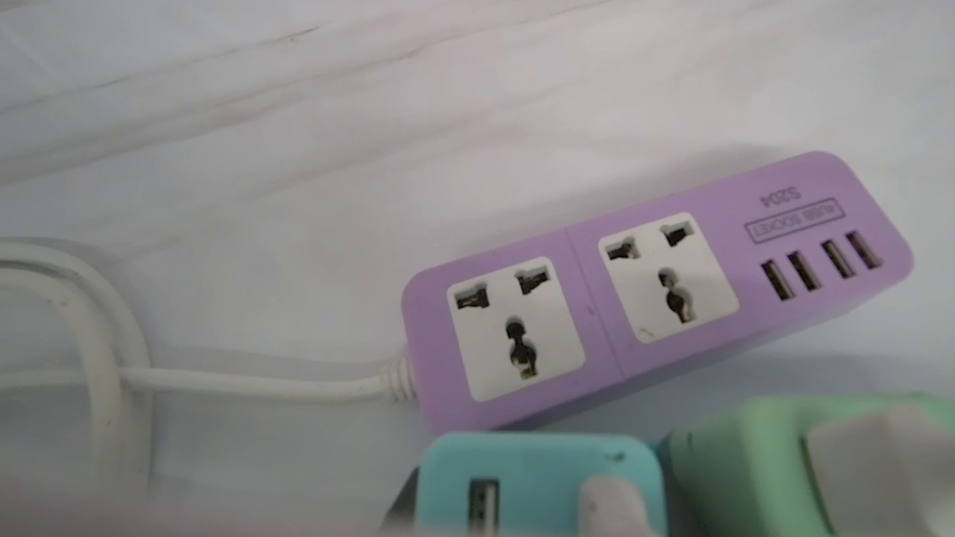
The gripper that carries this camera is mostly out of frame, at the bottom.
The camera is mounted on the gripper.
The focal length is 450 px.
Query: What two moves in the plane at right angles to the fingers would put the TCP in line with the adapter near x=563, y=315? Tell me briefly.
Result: Move 11 mm right and 19 mm up.
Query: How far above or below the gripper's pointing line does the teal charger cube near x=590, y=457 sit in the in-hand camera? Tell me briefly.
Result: Shift 29 mm up to line up.
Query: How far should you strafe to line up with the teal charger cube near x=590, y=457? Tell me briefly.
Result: About 11 mm right.
